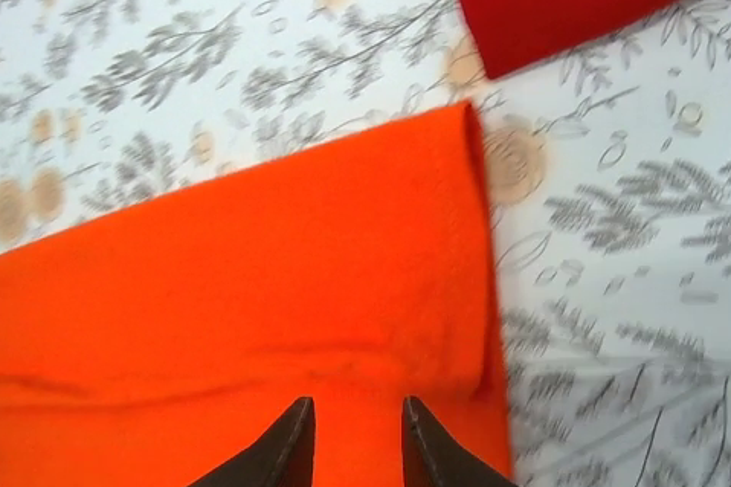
the orange cloth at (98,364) L-R distance from jaws (centimeters; count right as positive): -14
fingertip approach offset of the orange cloth (centimeters): 10
